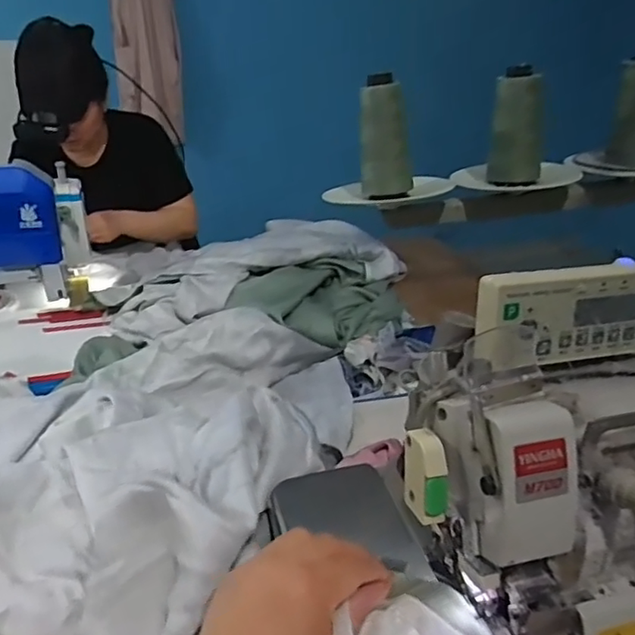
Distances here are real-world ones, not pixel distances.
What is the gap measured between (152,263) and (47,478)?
82.3 centimetres

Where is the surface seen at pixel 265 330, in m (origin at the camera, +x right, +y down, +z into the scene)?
(-0.078, 0.020, 0.880)

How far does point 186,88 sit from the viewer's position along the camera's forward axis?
2493 millimetres

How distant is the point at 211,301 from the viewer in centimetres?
98.6

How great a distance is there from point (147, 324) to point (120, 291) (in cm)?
18.3

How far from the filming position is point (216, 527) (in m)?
0.402

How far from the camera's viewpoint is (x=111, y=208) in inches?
54.18

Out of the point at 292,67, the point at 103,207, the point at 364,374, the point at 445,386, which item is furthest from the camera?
the point at 292,67

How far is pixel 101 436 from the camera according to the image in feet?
1.787

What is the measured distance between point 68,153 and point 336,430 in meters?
1.025

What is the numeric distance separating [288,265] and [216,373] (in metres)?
0.318

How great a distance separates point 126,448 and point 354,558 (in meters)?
0.271

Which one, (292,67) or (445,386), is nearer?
(445,386)

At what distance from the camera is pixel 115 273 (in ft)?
3.992

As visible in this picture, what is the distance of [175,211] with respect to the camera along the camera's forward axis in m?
1.454

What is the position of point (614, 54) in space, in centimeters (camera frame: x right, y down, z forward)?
(47.0, -41.8, 93.4)

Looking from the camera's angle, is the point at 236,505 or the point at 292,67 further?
the point at 292,67

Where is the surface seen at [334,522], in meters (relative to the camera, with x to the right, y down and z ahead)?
(0.013, 0.154, 0.444)

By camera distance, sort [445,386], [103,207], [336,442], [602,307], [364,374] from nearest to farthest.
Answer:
1. [445,386]
2. [602,307]
3. [336,442]
4. [364,374]
5. [103,207]

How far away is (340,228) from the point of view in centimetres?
131.2

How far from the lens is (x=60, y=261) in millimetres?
1001

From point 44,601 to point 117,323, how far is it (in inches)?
24.78

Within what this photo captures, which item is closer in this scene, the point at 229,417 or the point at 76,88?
the point at 229,417
